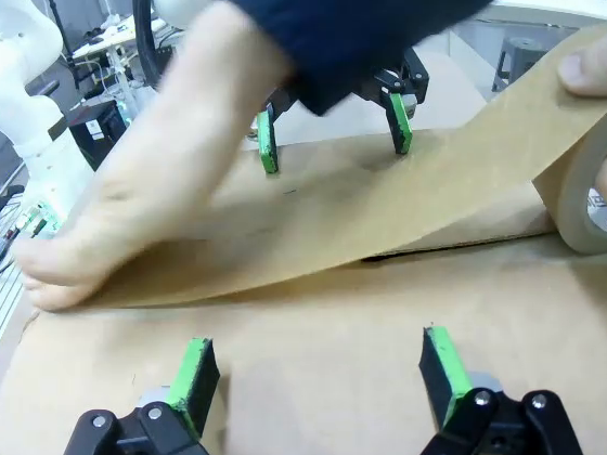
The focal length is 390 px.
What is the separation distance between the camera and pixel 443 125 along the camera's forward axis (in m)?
0.478

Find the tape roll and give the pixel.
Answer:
(592, 194)

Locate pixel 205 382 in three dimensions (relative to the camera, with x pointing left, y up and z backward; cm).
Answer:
(3.7, -5.8, -13.6)

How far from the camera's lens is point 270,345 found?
17.3 centimetres

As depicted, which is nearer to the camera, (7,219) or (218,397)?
(218,397)

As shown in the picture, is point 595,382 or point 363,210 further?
point 363,210

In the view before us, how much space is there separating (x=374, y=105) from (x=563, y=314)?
1.454 feet

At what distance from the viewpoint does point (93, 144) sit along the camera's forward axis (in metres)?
1.697

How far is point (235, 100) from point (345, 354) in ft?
0.388

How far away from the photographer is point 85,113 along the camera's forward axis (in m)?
1.753

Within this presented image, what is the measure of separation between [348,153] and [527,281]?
15.3 cm

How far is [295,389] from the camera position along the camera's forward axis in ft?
0.506

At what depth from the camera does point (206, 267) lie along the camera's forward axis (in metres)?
0.213

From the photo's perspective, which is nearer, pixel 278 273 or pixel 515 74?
pixel 278 273

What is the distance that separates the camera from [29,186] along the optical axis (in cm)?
61.5

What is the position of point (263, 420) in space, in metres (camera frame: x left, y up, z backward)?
(0.016, -0.078, -0.145)

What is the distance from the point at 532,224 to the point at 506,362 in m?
0.090

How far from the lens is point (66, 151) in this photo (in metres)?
0.603
